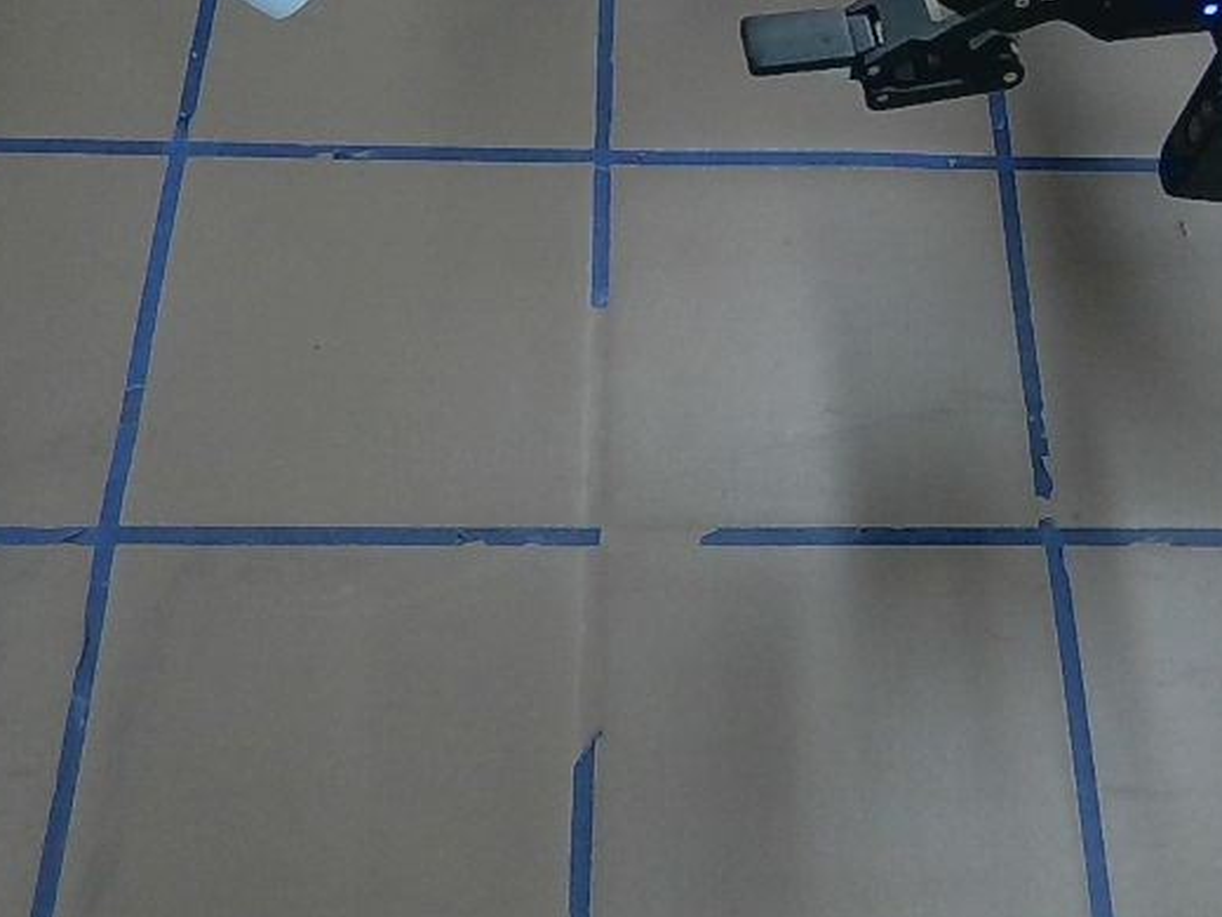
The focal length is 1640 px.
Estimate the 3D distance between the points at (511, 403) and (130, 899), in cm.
30.2
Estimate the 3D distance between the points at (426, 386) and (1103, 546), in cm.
37.3
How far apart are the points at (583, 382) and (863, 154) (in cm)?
22.6
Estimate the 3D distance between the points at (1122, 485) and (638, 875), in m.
0.325
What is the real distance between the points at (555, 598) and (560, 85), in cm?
32.2
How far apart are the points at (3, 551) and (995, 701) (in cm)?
50.9
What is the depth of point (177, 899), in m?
0.757
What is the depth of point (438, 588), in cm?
83.3
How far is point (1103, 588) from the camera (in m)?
0.852
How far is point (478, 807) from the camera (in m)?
0.777
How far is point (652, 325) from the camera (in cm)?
91.6
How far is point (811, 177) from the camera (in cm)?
97.3
